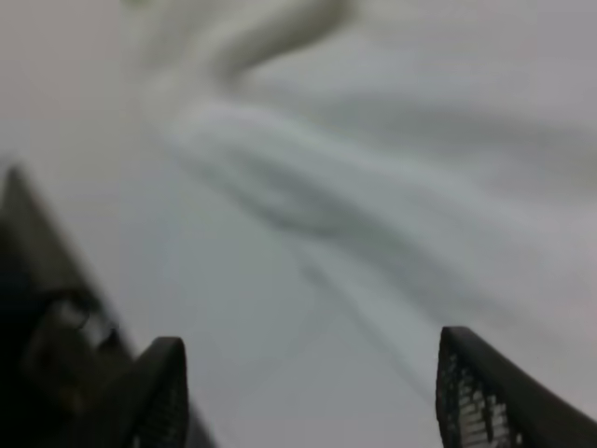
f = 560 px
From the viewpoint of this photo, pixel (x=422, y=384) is 24.0 cm away.
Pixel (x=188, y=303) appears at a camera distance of 31.7 cm.
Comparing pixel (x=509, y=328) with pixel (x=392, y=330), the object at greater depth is pixel (x=392, y=330).
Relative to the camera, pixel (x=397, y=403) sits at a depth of 24.5 cm.
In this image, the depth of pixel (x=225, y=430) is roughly 29.5 cm.
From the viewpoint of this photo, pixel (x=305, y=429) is 26.5 cm away.
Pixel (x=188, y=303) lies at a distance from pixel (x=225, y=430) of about 7.1 cm.
